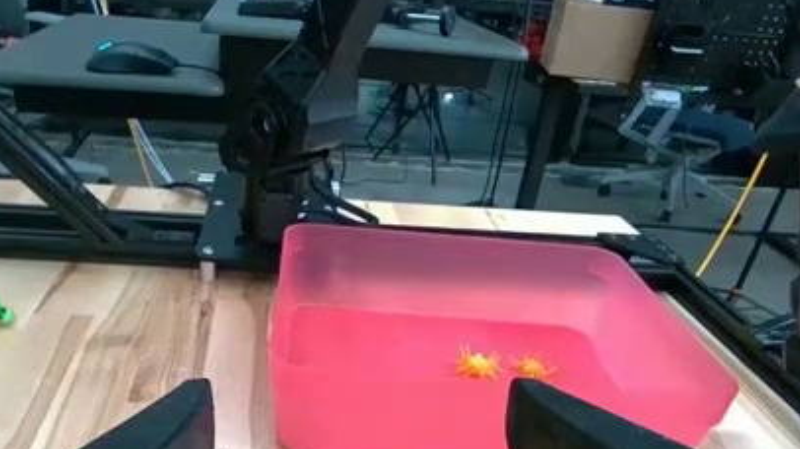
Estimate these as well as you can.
For the pink bin at pixel column 397, row 296, what's the left/right correction for the gripper?
Options: 6 centimeters right | 6 centimeters left
Answer: 6 centimeters right
How far past the fingertips, in the pointing direction, is the pink bin at pixel column 397, row 296?
Options: 79 centimeters | 39 centimeters
Answer: 39 centimeters
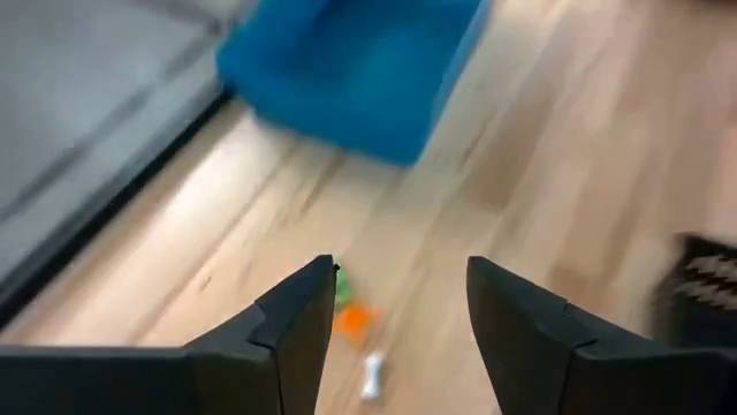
For the blue bin at pixel column 343, row 67, what's the left/right correction for the gripper?
Options: 4 centimeters right | 4 centimeters left
Answer: 4 centimeters left
How far past the fingertips, in the pointing direction, is the blue bin at pixel column 343, row 67?
Options: 14 centimeters | 7 centimeters | 31 centimeters
Answer: 31 centimeters
